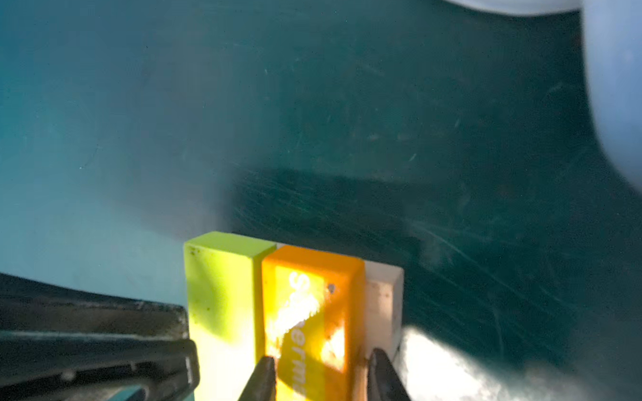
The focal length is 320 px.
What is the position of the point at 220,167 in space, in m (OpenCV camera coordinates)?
(-0.043, -0.013, 0.135)

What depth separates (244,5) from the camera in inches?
4.61

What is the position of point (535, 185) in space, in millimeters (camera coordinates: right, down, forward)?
(57, -4, 87)

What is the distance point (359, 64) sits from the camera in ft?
0.335

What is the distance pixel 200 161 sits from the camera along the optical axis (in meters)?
0.140

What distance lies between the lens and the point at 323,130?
112 millimetres

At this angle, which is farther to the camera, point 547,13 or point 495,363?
point 495,363

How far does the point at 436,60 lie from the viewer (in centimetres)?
9.2

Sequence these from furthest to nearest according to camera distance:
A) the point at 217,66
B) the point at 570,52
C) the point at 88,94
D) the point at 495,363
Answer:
the point at 88,94 → the point at 217,66 → the point at 495,363 → the point at 570,52

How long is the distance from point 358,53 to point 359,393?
0.097m

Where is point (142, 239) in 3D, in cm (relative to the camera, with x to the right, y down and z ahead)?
(-9.4, 1.9, 16.7)

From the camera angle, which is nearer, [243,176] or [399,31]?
[399,31]

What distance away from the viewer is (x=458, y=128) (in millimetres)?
93

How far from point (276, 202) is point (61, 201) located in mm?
164

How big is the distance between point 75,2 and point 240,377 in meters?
0.192

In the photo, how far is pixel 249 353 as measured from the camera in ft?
0.338

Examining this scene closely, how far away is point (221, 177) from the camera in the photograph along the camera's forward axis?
0.446 feet

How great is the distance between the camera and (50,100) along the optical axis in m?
0.187

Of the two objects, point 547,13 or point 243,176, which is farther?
point 243,176

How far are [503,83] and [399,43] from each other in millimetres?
31

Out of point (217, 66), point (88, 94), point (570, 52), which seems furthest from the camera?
point (88, 94)

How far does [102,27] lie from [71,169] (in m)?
0.082
